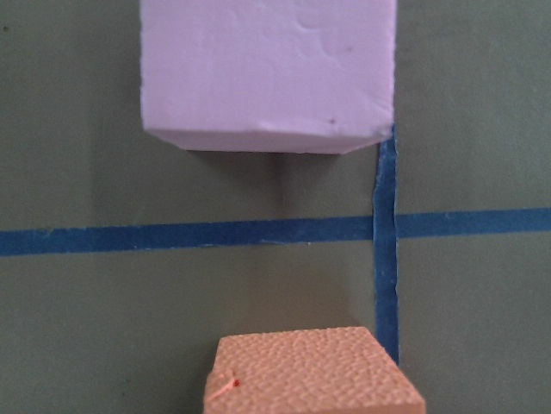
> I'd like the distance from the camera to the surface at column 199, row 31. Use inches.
3.8 in
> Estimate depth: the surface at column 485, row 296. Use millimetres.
164 mm
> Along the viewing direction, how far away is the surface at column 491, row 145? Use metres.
0.161 m
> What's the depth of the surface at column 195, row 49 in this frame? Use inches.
3.8 in
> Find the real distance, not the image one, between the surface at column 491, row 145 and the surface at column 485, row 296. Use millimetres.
61 mm
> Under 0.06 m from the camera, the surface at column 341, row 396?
No
